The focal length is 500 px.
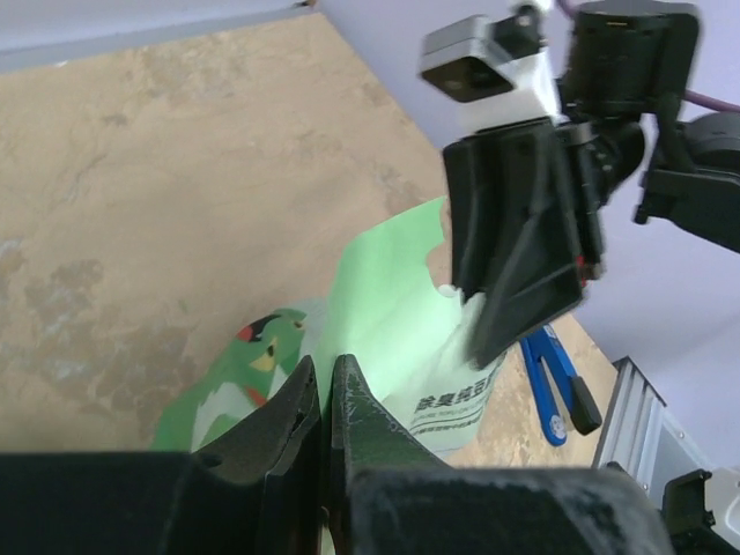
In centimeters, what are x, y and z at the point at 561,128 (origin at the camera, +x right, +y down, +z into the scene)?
(9.7, -7.5, 25.3)

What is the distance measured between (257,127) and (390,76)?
0.951ft

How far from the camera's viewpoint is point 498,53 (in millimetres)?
245

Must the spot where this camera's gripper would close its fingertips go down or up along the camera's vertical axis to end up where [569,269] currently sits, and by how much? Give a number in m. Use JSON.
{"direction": "up", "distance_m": 0.030}

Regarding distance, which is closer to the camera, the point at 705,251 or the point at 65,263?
the point at 65,263

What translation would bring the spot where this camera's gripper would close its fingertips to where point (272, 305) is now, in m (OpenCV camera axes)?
(-0.080, 0.000, 0.313)

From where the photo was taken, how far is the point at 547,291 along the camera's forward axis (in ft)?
0.907

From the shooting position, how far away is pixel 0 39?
0.418m

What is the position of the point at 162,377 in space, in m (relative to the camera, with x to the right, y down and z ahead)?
(-0.159, 0.077, 0.375)

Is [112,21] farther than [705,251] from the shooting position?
No

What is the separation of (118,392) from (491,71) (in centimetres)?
32.3

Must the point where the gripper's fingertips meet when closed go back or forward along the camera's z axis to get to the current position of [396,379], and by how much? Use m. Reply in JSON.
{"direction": "forward", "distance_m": 0.023}

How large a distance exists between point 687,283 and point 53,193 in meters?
0.748

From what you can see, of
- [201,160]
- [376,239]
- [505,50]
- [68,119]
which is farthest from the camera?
[201,160]

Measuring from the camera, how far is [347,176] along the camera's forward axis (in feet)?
1.976

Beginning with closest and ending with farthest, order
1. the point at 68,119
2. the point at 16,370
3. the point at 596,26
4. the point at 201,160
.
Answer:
the point at 596,26, the point at 16,370, the point at 68,119, the point at 201,160

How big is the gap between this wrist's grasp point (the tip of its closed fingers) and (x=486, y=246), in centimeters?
15.1

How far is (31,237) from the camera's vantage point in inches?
14.37

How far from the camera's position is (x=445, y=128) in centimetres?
74.3

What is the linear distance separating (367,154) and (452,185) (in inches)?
14.98

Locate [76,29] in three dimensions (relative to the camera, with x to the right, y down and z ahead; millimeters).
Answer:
(-281, -237, 466)

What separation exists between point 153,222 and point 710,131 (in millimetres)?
412

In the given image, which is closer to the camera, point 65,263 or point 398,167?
point 65,263

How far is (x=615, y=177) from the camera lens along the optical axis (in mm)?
307

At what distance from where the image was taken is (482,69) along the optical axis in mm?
248

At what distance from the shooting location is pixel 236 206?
48.8 cm

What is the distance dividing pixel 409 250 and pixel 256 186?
0.367 meters
